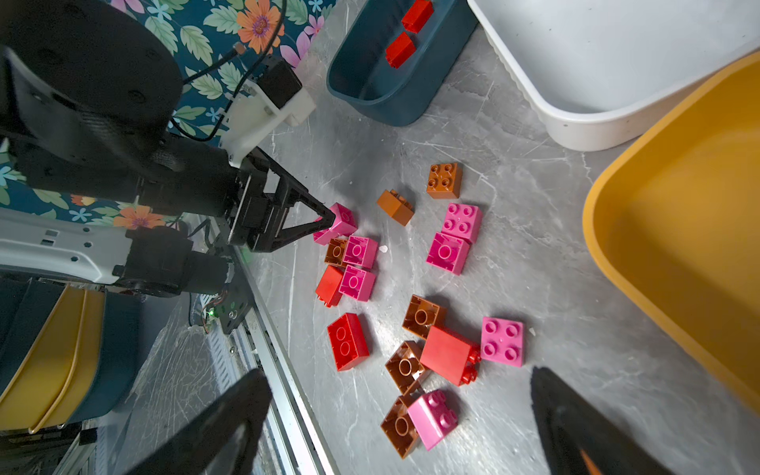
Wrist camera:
Input: Nearer to the end effector: the yellow bin near (671, 213) or the pink brick near (500, 335)? Reply in plain English.
Output: The hand is nearer to either the pink brick near (500, 335) or the yellow bin near (671, 213), and that one is the pink brick.
Input: What translation, sideways and vertical only, points the jaws at the white container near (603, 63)? Reply in plain English.
Output: Centering the claw on the white container means moving it 19.7cm right and 10.8cm up.
Input: how much do we shift the wrist sideways to center the fingers on the red lego near (344, 330)
Reply in plain English.
Output: Measured sideways from the fingers, the position of the red lego near (344, 330) is 5.6cm left.
